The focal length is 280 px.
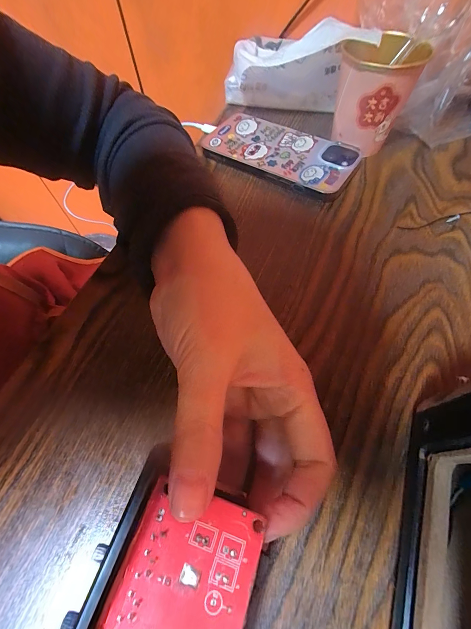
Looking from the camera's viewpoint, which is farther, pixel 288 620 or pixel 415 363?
pixel 415 363

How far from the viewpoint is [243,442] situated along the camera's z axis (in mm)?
142

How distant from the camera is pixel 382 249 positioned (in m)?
0.222

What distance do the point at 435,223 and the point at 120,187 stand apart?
0.253 m

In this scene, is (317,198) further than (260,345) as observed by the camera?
Yes

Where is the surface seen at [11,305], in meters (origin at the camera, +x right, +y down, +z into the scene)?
(-0.179, -0.008, 0.225)

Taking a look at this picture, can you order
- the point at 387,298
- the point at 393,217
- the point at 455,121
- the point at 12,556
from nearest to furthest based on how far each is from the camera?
the point at 12,556 → the point at 387,298 → the point at 393,217 → the point at 455,121

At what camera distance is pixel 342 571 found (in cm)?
13.0

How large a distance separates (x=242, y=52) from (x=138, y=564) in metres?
0.399

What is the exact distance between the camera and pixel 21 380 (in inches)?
7.09

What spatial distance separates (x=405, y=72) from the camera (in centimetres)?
21.7

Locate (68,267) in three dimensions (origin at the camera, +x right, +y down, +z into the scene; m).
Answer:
(-0.262, -0.073, 0.444)

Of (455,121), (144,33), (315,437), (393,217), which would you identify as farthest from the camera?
(144,33)

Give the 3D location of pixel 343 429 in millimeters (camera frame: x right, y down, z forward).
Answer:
(61, 65, 160)

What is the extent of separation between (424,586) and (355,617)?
0.036 m

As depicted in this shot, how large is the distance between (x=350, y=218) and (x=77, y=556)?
0.282 meters

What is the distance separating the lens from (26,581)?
13.2 cm

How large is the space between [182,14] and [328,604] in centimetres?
60.8

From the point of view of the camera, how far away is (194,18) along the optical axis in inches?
14.72

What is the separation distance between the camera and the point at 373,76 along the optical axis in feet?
0.725

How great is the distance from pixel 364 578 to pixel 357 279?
169 millimetres

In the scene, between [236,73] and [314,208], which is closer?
[314,208]

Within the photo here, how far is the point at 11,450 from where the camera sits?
0.160 meters
